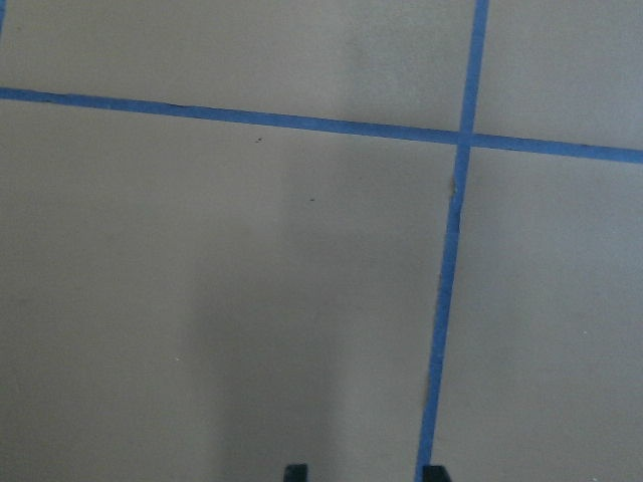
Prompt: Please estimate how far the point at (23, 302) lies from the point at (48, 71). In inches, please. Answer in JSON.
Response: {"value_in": 7.6}

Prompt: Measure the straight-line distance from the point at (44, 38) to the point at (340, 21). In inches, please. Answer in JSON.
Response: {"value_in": 9.9}

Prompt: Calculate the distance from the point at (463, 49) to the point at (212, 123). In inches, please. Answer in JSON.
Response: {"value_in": 8.1}

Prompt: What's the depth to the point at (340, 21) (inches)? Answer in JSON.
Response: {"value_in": 14.6}

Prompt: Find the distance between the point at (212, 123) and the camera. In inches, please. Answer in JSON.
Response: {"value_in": 14.8}

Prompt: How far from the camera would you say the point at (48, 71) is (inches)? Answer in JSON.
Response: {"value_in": 15.4}

